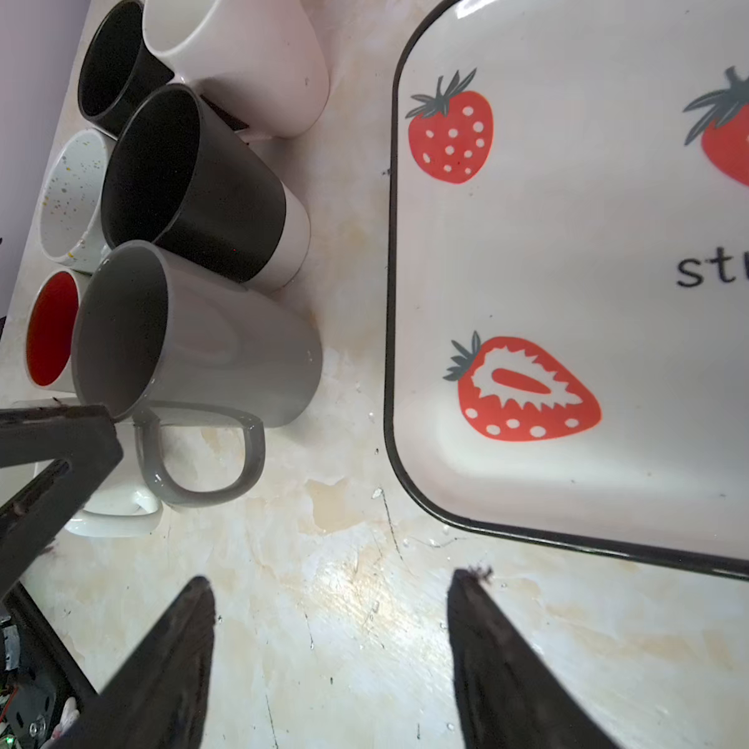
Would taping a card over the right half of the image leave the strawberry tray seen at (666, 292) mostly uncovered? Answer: no
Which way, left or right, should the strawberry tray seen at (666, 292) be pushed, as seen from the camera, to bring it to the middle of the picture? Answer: left
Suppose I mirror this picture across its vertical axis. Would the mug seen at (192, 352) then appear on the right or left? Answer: right
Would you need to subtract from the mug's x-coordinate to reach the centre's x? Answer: no
